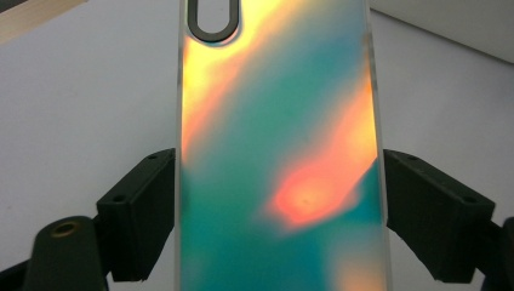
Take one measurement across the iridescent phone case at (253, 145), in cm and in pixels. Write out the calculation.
Actual span ≈ 6.1 cm
Edges: (181, 145), (378, 145)
Apparent span = 378 - 181 = 197 px
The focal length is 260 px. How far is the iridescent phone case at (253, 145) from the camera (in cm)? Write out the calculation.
Distance = focal length · actual span / apparent span = 260 · 6.1 / 197 = 8.1 cm
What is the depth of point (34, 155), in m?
0.189
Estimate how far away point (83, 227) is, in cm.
6.1
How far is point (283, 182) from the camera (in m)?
0.078
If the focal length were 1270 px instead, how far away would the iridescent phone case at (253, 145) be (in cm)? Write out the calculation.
Distance = focal length · actual span / apparent span = 1270 · 6.1 / 197 = 39.3 cm
